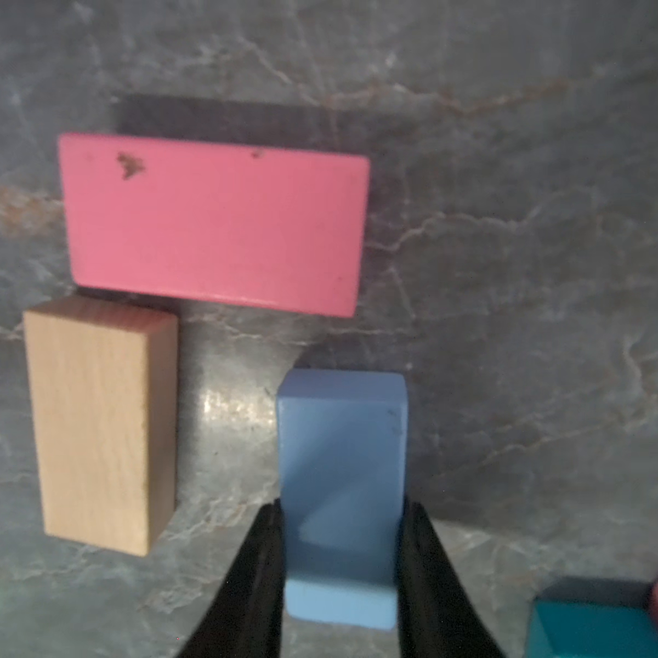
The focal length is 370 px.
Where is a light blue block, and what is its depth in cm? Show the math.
Location: (341, 409)
Edge pixels: (332, 622), (344, 371)
Size in the image = √((344 − 332)² + (622 − 371)²) = 251 px
Real size ≈ 5.9 cm
Distance from the camera = focal length × real size / size in the image = 370 × 5.9 / 251 = 8.7 cm
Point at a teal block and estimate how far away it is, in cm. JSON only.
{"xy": [572, 629], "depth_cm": 9.8}
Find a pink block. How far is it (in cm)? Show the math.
Location: (214, 222)
Edge pixels: (65, 210), (362, 237)
Size in the image = √((362 − 65)² + (237 − 210)²) = 298 px
Real size ≈ 6.0 cm
Distance from the camera = focal length × real size / size in the image = 370 × 6.0 / 298 = 7.4 cm
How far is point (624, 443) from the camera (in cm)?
9.0
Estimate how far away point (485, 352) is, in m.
0.088
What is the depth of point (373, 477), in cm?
8.4
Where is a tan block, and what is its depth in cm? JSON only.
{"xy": [100, 348], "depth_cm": 8.3}
